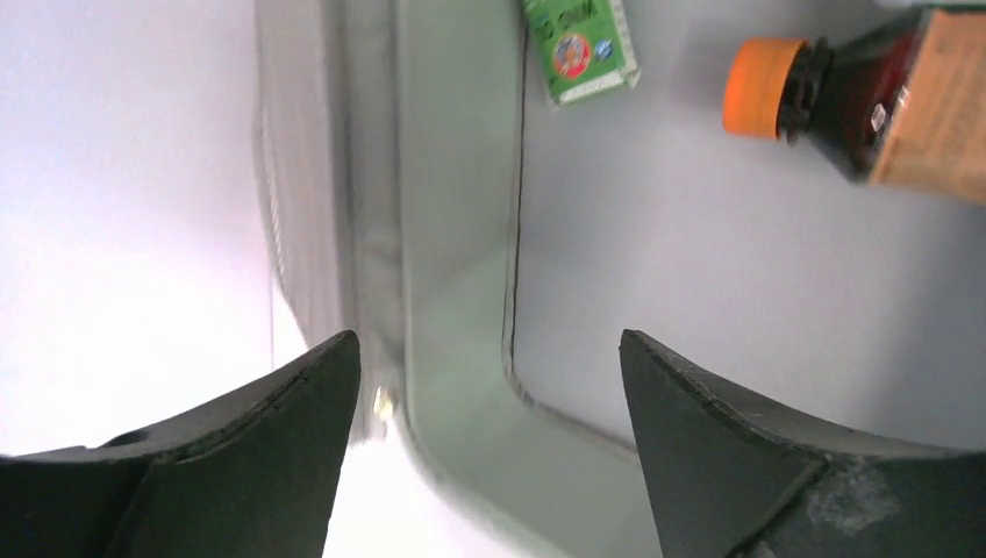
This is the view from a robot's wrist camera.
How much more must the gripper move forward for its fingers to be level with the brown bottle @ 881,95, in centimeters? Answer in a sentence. Along the tool axis, the brown bottle @ 881,95 sits beyond the tool tip by 3.0 cm.
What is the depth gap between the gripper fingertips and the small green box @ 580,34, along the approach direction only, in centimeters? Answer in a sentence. To be level with the small green box @ 580,34, the gripper must still advance 10.2 cm.
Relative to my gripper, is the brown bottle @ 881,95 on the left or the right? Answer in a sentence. To line up with the brown bottle @ 881,95, the gripper must shift right.
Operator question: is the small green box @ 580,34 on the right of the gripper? Yes.
